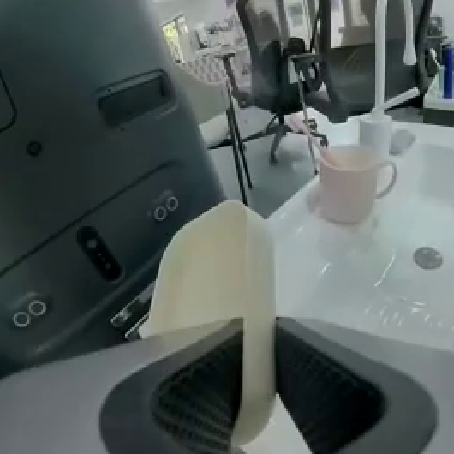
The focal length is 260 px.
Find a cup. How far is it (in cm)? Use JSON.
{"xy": [350, 170], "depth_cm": 32.5}
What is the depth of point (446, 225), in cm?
50.1
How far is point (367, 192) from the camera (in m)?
0.342
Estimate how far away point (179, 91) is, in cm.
38.9
